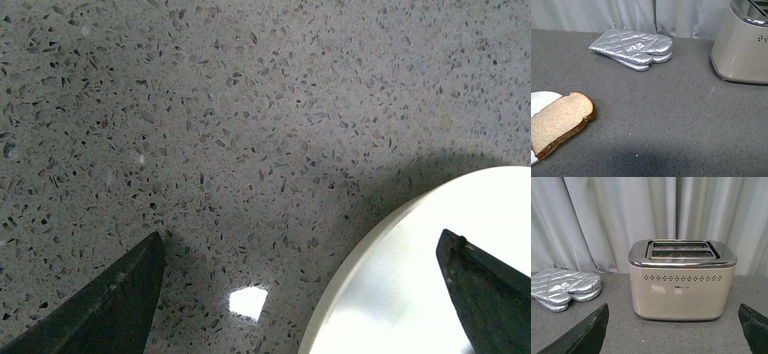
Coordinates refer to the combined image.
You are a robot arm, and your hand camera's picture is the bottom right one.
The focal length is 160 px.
Check: the toaster at (683,290) lies to the left of the end effector? Return a boolean. false
